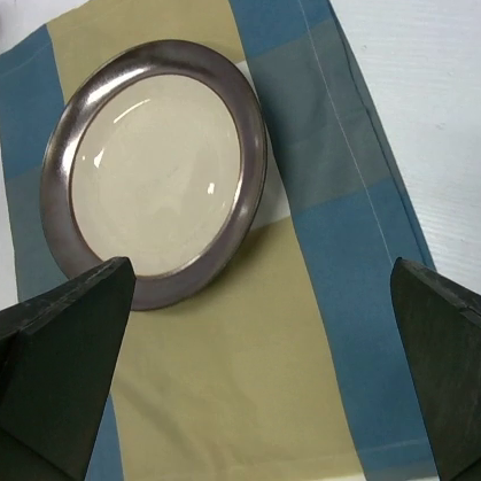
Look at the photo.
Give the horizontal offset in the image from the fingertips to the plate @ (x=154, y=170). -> 90 mm to the left
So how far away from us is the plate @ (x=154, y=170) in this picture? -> 384 mm
